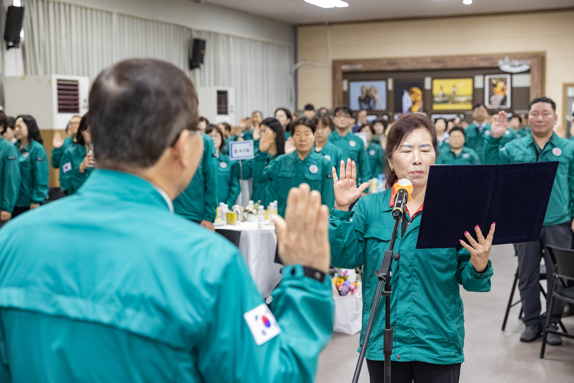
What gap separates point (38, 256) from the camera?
0.88 m

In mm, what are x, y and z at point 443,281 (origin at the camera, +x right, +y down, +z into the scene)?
(545, 315, 1919)

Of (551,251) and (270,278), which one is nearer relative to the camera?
(551,251)

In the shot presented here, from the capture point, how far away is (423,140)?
2.07m

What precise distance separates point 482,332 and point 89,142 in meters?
3.77

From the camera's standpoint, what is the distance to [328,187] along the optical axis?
5125mm

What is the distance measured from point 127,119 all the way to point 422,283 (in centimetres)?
132

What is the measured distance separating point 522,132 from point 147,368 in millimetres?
10002

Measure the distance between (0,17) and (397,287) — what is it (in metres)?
8.41

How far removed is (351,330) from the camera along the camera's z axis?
4.49m

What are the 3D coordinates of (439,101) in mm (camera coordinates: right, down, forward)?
(4018, -2361, 14477)

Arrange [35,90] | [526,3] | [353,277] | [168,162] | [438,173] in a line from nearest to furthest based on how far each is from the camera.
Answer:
1. [168,162]
2. [438,173]
3. [353,277]
4. [35,90]
5. [526,3]

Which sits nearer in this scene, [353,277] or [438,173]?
[438,173]

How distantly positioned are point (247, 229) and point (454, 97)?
1091 cm

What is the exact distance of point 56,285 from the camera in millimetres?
856

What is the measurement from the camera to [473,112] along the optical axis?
1065 centimetres

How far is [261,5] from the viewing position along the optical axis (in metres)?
12.7

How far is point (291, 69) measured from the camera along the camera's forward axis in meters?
15.5

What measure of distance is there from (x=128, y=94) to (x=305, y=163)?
4.21 meters

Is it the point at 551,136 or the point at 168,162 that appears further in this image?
the point at 551,136

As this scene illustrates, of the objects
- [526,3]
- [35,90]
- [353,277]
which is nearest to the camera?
[353,277]

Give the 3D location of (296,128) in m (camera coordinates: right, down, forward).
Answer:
(0.09, -0.59, 5.19)

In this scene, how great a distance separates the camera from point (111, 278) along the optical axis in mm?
836
